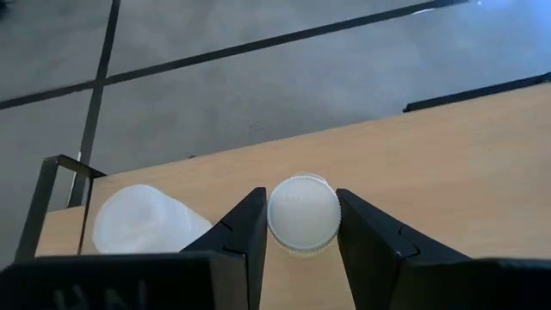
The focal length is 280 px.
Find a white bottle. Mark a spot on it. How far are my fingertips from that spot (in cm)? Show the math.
Where the fingertips would meet: at (303, 206), depth ≈ 11.0 cm
White bottle: at (303, 213), depth ≈ 9.7 cm
Ahead = object depth - fingertip depth = 9.7 - 11.0 = -1.3 cm
Right of the fingertips ≈ -0.1 cm
Down from the fingertips ≈ 0.0 cm
Straight-line distance = sqrt(ahead^2 + right^2 + down^2) = sqrt((-1.3)^2 + (-0.1)^2 + 0.0^2) = 1.3 cm
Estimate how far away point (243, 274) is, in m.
0.064
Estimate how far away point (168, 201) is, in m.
0.119
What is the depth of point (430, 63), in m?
1.396
